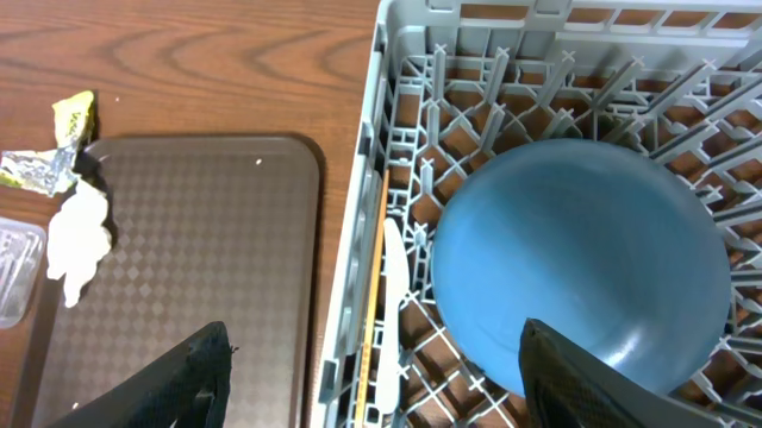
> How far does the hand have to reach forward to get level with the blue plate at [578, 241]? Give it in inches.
5.5 in
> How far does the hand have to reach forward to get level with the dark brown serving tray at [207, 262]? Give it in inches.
10.8 in
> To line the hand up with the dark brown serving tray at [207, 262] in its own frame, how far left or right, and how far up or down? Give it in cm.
18.0 cm left and 14.6 cm down
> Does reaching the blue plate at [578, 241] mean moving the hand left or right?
right
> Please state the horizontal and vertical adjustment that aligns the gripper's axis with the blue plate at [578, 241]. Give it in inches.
4.9 in right and 1.8 in down
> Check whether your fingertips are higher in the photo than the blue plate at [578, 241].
no
